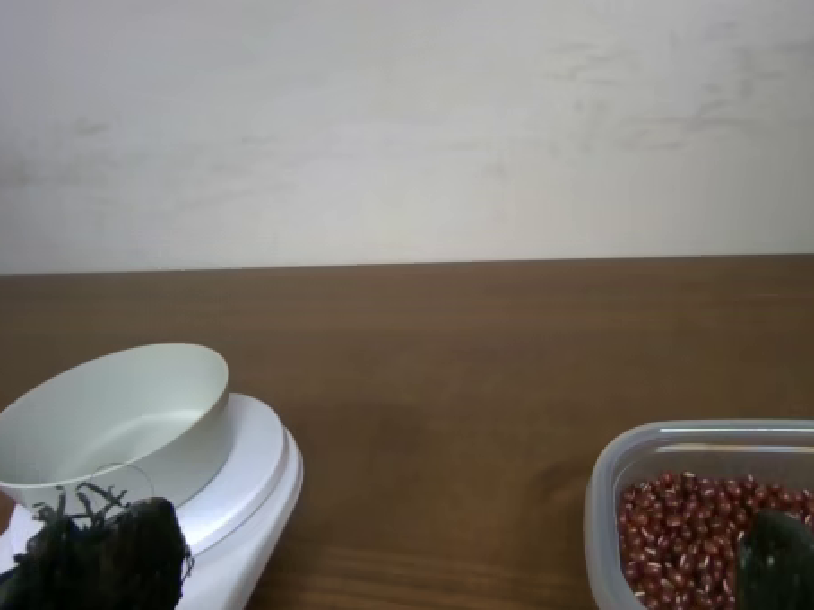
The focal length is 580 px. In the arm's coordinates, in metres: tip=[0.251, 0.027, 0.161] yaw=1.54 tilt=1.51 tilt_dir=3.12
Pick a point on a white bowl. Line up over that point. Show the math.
White bowl: pixel (119, 427)
Going straight down, the gripper lands: below the picture
Offset right in the picture ≈ -0.229 m
Offset up in the picture ≈ 0.211 m
Picture right, in the arm's axes = (cos(yaw), sin(yaw)) = (cos(1.54), sin(1.54)) = (0.031, 1.000)
Picture up, in the arm's axes = (-sin(yaw), cos(yaw)) = (-1.000, 0.031)
Move = offset right * picture right + offset up * picture up = -0.229 * (0.031, 1.000) + 0.211 * (-1.000, 0.031) = (-0.218, -0.222) m
New position = tip + move = (0.251, 0.027) + (-0.218, -0.222) = (0.033, -0.195) m
Distance to move = sqrt((-0.218)^2 + (-0.222)^2) = 0.311 m
Already lined up (within 0.02 m)? 0.311 >= 0.02, so no
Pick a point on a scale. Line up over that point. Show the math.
Scale: pixel (233, 517)
Going straight down, the gripper lands: below the picture
Offset right in the picture ≈ -0.136 m
Offset up in the picture ≈ 0.145 m
Picture right, in the arm's axes = (cos(yaw), sin(yaw)) = (cos(1.54), sin(1.54)) = (0.031, 1.000)
Picture up, in the arm's axes = (-sin(yaw), cos(yaw)) = (-1.000, 0.031)
Move = offset right * picture right + offset up * picture up = -0.136 * (0.031, 1.000) + 0.145 * (-1.000, 0.031) = (-0.149, -0.132) m
New position = tip + move = (0.251, 0.027) + (-0.149, -0.132) = (0.102, -0.105) m
Distance to move = sqrt((-0.149)^2 + (-0.132)^2) = 0.199 m
Already lined up (within 0.02 m)? 0.199 >= 0.02, so no
